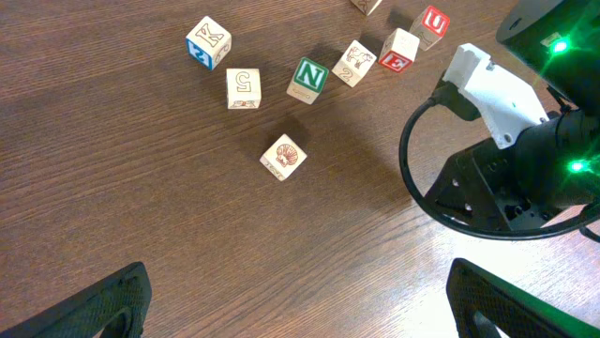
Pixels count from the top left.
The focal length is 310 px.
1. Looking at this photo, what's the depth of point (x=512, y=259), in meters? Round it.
About 0.36m from the camera.
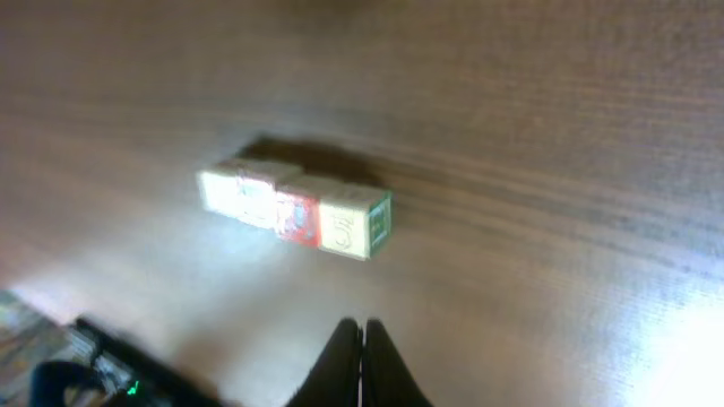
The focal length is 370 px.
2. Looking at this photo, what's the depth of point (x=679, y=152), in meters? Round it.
About 0.14m from the camera.
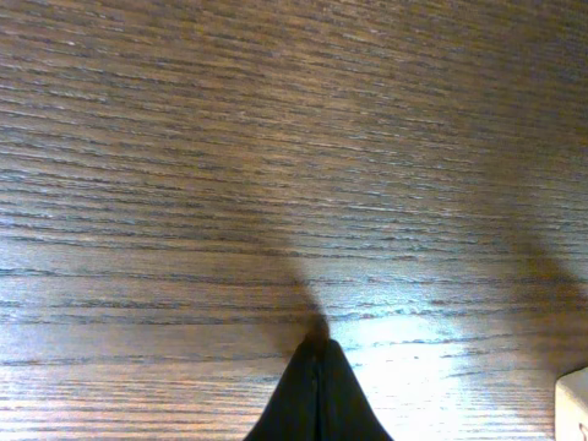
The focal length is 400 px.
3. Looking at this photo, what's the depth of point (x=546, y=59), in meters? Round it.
About 0.08m from the camera.
